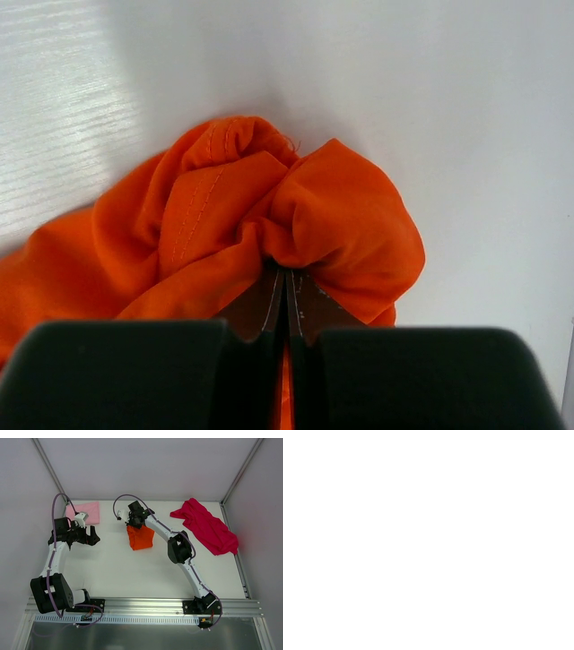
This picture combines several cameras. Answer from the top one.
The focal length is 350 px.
Is the spot at pixel x=431, y=150 out past 0.13 metres from the camera? Write 1 for yes and 0 for no. -> 1
Could you estimate how far the spot at pixel x=24, y=272 is from the camera, in m? -> about 0.131 metres
At what distance from the camera does the orange t-shirt near x=269, y=206 appear, in m? -> about 0.134 metres
